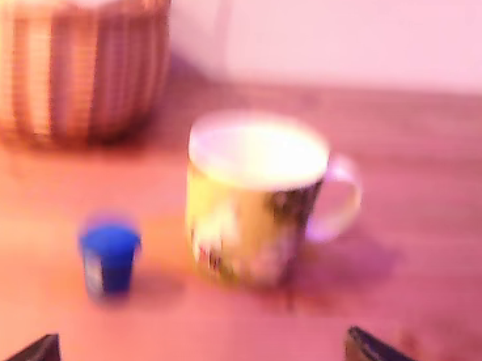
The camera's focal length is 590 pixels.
The photo shows the capsule, relative to the cup, on the left.
Toward the capsule, the cup must move in the image in this vertical direction: down.
